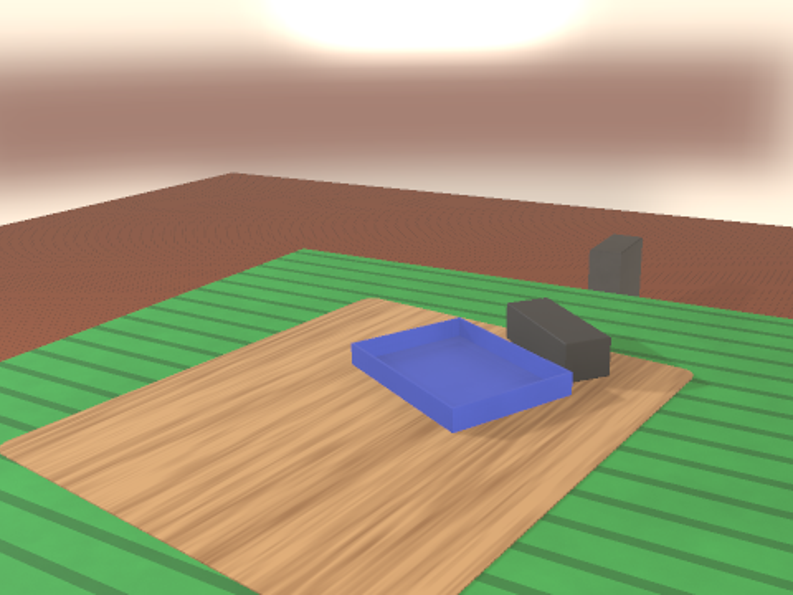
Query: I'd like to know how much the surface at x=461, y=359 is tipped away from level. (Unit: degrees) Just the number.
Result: 0
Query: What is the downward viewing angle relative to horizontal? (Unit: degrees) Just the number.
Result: 18
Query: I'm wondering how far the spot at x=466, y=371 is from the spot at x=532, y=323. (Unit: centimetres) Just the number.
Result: 7.3
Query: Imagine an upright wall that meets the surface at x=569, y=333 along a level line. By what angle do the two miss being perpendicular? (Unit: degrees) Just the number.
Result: 1
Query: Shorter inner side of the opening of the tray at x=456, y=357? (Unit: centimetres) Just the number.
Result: 10.9
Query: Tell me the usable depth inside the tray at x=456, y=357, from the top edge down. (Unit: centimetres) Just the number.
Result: 1.7
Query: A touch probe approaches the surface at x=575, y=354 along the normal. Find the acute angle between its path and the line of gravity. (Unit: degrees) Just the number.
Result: 90
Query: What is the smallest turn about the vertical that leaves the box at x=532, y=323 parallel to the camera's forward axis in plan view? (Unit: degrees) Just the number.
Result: 17
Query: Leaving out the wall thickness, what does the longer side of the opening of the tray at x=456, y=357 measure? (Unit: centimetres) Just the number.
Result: 15.3
